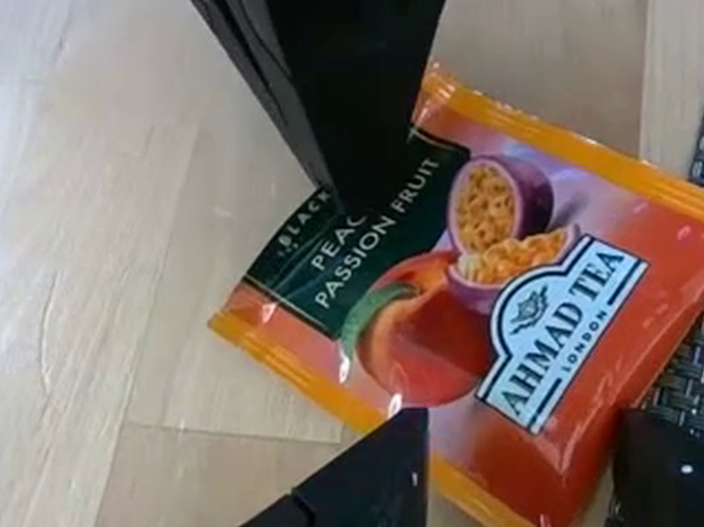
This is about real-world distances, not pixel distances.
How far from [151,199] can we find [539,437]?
9.8 cm

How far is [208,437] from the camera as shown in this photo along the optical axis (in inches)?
5.20

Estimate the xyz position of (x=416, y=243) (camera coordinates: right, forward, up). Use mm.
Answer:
(11, 122, 3)

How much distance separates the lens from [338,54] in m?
0.101

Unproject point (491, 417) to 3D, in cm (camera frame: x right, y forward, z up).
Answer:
(2.1, 10.5, -2.3)

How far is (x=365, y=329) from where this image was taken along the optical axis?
0.392 feet

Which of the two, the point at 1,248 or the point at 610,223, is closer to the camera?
the point at 610,223

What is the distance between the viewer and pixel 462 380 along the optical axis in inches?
4.30

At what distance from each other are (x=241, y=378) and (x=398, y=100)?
58 millimetres

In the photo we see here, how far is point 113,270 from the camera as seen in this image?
15.6 centimetres

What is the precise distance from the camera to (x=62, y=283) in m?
0.160

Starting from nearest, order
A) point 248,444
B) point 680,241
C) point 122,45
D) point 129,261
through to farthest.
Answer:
point 680,241, point 248,444, point 129,261, point 122,45

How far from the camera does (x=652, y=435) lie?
8.8 centimetres

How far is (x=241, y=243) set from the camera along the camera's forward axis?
0.477ft

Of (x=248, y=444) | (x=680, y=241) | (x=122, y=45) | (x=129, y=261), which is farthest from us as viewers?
(x=122, y=45)

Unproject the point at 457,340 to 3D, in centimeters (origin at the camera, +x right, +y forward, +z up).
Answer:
(1.7, 11.2, -1.2)

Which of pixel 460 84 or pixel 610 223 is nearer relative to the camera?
pixel 610 223

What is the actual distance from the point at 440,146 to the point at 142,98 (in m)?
0.077

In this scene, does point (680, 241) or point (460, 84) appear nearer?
point (680, 241)

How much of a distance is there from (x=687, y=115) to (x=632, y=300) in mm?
38

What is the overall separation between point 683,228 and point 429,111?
0.050 m

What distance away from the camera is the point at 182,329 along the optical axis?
0.143 meters
